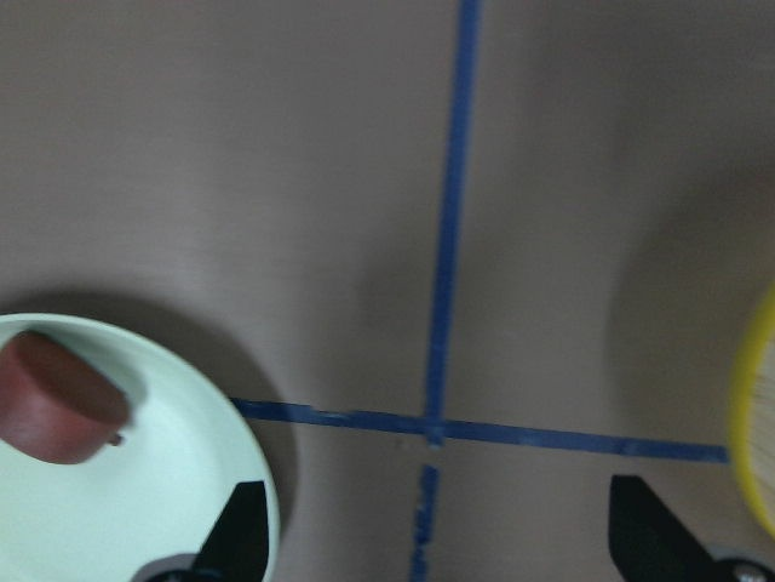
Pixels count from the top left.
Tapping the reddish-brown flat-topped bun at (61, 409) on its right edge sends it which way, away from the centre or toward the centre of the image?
away from the centre

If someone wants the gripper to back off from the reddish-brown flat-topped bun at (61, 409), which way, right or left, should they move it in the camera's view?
right

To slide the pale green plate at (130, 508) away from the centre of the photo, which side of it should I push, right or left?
right

